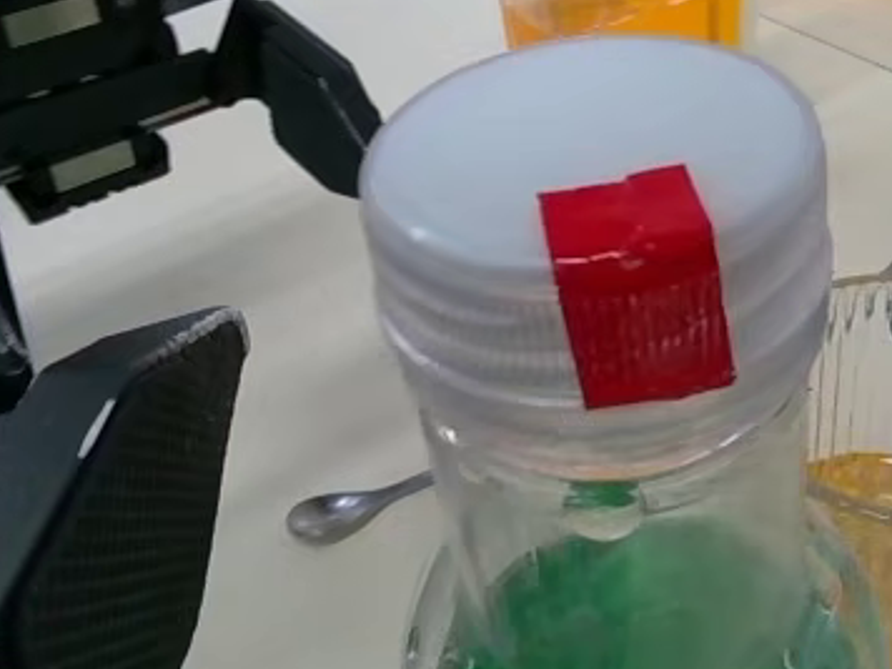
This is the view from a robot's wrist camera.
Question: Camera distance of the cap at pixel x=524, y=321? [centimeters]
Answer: 6.9 centimeters

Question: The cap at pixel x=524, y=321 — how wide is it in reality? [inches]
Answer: 1.4 inches

